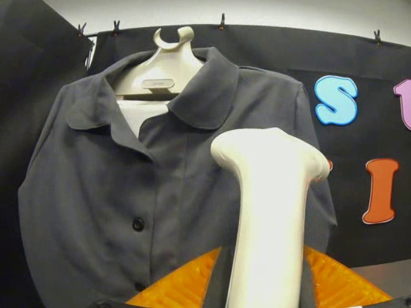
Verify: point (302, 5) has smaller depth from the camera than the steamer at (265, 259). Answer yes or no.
No.
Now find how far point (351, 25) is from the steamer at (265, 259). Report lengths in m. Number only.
2.30
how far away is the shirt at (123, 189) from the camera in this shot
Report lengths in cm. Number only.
30
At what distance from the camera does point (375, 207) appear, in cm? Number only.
90
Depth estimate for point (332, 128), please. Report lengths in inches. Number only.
39
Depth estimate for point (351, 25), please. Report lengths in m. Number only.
1.61
